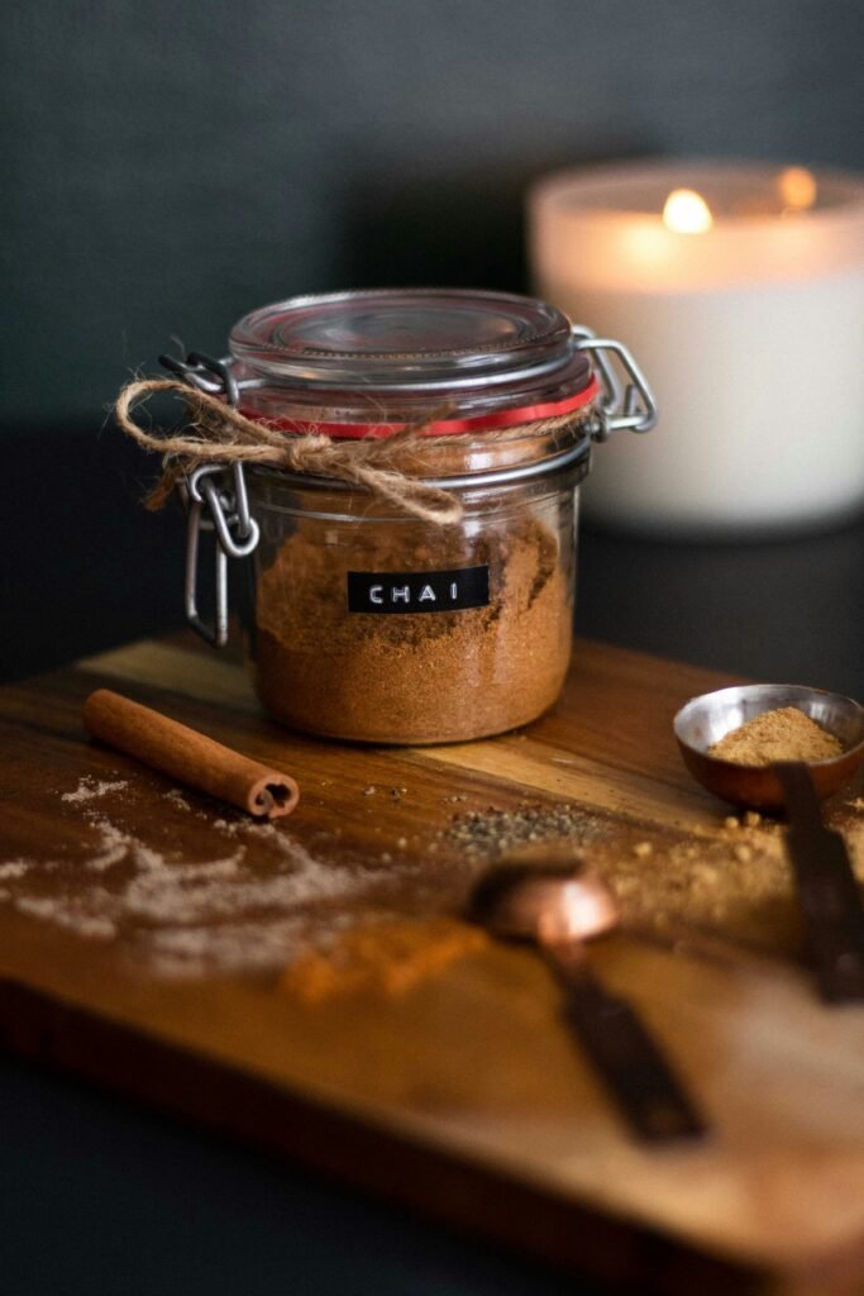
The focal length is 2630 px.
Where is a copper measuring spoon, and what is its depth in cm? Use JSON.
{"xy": [586, 997], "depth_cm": 55.7}
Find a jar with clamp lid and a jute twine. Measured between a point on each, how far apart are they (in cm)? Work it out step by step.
Jar with clamp lid: at (410, 503), depth ≈ 63.4 cm
Jute twine: at (305, 448), depth ≈ 63.5 cm
Offset in the image plane ≈ 2.9 cm
Depth offset = 63.5 − 63.4 = 0.1 cm
Straight-line distance = √(offset in the image plane² + depth offset²) = √(2.9² + 0.1²) = 2.9 cm
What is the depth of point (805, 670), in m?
0.743
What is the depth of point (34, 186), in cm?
86.9
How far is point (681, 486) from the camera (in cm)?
82.2
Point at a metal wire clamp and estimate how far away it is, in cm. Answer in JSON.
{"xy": [214, 501], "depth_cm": 64.6}
